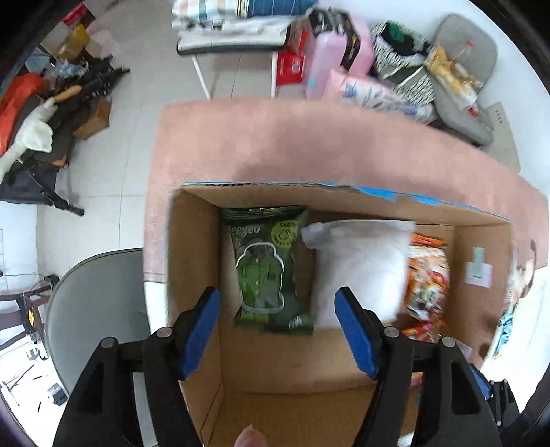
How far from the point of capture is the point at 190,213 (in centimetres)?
14.3

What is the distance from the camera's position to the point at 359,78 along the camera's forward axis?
57.3 centimetres

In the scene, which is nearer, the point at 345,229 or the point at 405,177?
the point at 345,229

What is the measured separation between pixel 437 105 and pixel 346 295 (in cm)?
93.4

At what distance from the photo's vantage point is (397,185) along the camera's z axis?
227 millimetres

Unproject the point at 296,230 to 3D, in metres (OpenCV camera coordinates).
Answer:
(0.015, -0.003, 0.166)

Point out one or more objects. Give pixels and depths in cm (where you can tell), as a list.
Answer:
- pink rug (309, 148): 22.5 cm
- cardboard box (192, 247): 15.1 cm
- white pillow (361, 268): 16.7 cm
- green packet (268, 268): 16.7 cm
- orange panda packet (426, 275): 19.1 cm
- grey chair (96, 302)

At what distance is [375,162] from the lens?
0.226 m

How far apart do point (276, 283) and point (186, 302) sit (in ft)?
0.239

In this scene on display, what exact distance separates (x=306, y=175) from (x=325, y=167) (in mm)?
25

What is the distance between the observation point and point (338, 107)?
8.82 inches

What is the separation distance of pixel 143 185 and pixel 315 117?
1.016 meters

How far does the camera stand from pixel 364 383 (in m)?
0.227

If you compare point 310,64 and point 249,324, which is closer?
point 249,324

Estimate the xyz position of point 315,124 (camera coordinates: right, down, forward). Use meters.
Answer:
(0.045, -0.131, 0.224)

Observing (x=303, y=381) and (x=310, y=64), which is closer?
(x=303, y=381)

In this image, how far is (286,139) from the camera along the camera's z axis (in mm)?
224

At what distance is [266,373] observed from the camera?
22.3 centimetres
